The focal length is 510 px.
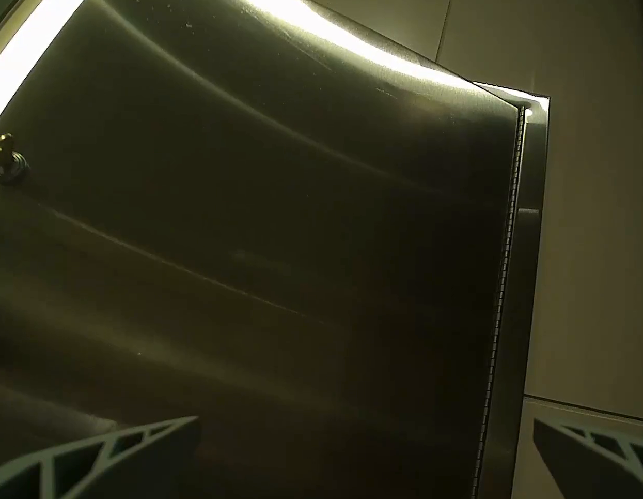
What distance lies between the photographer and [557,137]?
47.5 centimetres

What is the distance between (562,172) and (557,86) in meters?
0.115

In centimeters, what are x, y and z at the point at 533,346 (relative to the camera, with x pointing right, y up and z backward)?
(16.8, -7.6, -38.0)

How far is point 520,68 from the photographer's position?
1.717 feet

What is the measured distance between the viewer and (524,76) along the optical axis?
51.7cm

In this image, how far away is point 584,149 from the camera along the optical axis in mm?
466

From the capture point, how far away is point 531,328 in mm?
384

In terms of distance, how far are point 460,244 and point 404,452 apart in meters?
0.179

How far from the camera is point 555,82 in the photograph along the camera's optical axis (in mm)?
511

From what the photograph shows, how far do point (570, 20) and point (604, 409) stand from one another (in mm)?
450

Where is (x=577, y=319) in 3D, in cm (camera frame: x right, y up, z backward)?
(20.9, -5.6, -38.7)

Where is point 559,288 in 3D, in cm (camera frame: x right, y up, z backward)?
(19.9, -3.1, -40.2)

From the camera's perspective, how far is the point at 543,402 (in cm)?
35.9

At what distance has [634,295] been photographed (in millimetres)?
392

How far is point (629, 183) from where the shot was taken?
44.4 centimetres
